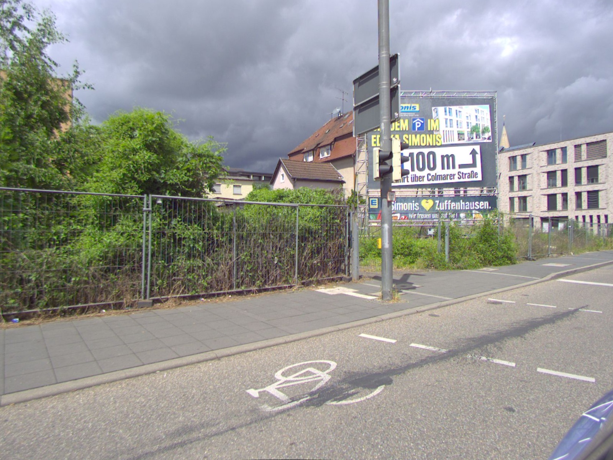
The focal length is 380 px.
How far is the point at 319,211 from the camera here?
386 inches

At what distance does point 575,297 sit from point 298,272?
6.09 metres

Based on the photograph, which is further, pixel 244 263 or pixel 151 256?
pixel 244 263

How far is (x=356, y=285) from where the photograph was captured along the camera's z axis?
9.39 metres

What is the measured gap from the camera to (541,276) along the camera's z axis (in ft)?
37.9

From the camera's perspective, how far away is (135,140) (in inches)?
301

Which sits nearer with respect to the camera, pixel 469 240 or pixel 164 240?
pixel 164 240

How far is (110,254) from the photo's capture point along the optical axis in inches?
255

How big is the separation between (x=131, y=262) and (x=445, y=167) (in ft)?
47.8

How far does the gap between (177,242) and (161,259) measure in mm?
789

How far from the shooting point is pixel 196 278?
7508mm

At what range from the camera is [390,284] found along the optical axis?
31.2 ft

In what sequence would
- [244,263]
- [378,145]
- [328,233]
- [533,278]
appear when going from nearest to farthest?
[378,145] < [244,263] < [328,233] < [533,278]

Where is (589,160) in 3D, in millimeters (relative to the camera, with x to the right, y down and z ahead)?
(39842, -9483, 55429)

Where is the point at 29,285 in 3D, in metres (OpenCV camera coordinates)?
(-4.31, 0.83, 5.72)

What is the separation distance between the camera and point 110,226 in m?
7.20

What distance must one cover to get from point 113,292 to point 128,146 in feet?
9.09

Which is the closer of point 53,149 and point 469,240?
point 53,149

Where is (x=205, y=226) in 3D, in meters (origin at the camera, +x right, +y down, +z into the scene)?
(-2.20, -0.06, 8.16)

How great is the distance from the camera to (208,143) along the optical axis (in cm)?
776

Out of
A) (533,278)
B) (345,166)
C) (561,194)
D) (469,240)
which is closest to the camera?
(533,278)

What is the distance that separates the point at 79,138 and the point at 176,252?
14.2 ft

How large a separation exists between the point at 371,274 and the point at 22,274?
8.63 m
